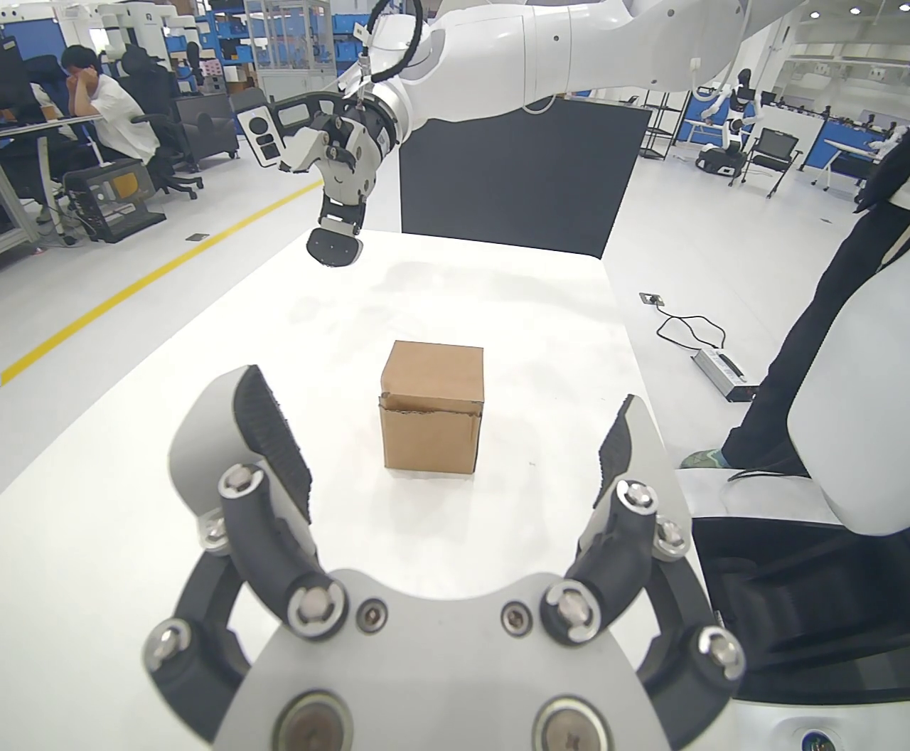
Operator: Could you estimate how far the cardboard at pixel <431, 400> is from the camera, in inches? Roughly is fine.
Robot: I'd say 9 inches.
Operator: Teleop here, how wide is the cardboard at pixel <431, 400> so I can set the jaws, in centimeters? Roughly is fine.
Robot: About 7 centimeters, judging by the image.
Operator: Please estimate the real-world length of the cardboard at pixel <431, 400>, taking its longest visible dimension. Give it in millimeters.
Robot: I'd say 109 millimeters.
